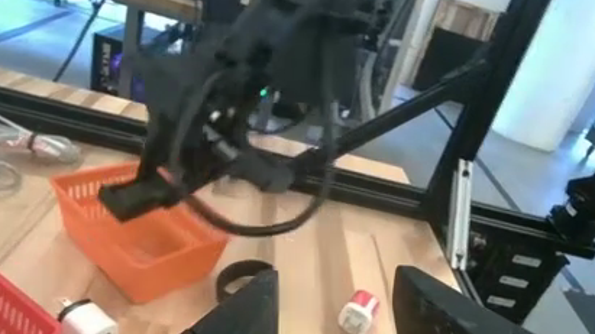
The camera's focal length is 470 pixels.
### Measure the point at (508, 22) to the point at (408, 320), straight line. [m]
0.57m

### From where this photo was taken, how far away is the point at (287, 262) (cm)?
51cm

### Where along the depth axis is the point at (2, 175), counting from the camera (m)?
0.51m

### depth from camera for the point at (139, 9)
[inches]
74in

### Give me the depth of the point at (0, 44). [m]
3.13m

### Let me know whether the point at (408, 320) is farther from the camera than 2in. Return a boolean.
True

